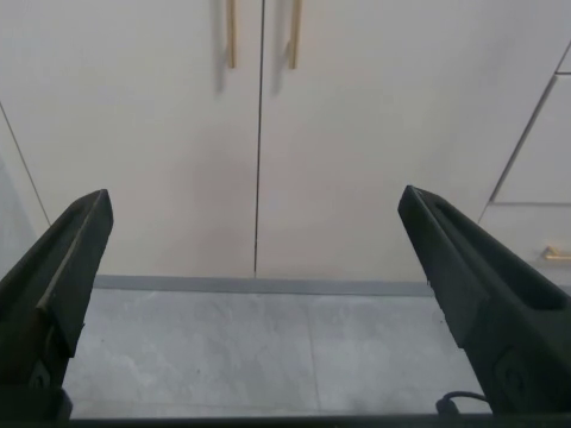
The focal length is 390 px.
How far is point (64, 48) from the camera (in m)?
0.522
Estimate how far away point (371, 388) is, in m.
0.775
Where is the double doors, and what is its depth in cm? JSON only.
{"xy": [148, 142], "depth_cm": 62.0}
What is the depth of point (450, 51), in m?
0.517
